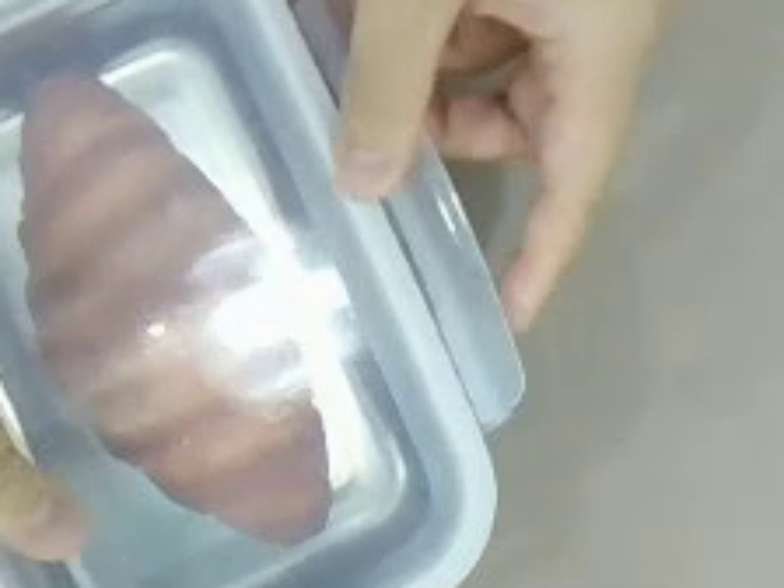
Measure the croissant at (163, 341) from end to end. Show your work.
Actual span ≈ 13.0 cm
Edges: (65, 79), (233, 528)
Span in pixels = √((233 - 65)² + (528 - 79)²) = 479 px
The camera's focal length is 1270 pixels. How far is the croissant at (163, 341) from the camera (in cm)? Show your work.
Distance from the camera = focal length · actual span / span in pixels = 1270 · 13.0 / 479 = 34.5 cm
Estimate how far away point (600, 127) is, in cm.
28.5
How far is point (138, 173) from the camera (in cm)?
32.7
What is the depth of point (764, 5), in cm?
38.2
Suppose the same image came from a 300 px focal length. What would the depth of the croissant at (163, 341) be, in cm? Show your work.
Distance from the camera = focal length · actual span / span in pixels = 300 · 13.0 / 479 = 8.1 cm
